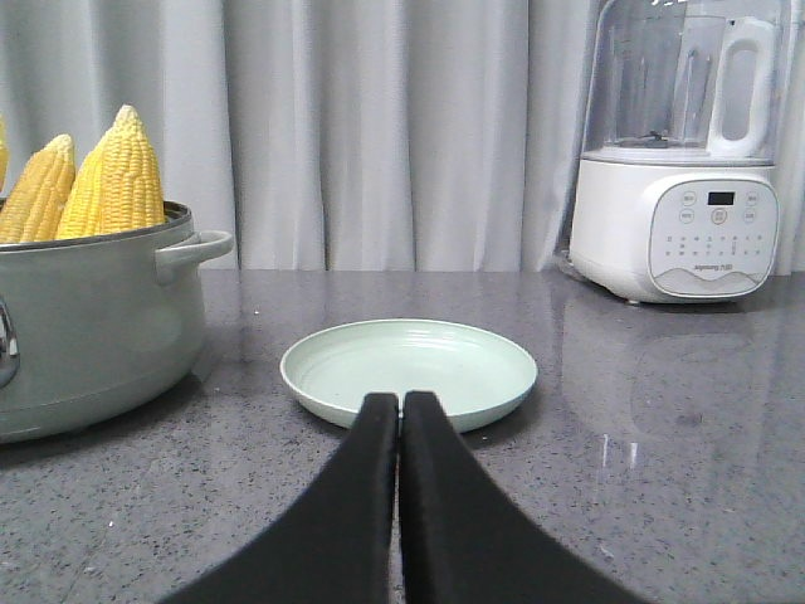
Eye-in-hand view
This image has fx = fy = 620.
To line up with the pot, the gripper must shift left.
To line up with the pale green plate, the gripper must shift right.
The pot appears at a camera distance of 392 mm.
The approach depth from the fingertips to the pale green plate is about 349 mm.
